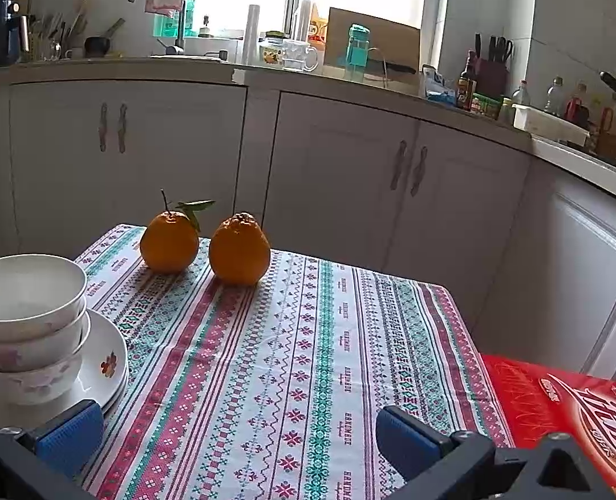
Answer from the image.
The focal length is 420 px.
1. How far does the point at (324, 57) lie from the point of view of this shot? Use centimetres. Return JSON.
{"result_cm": 141.4}
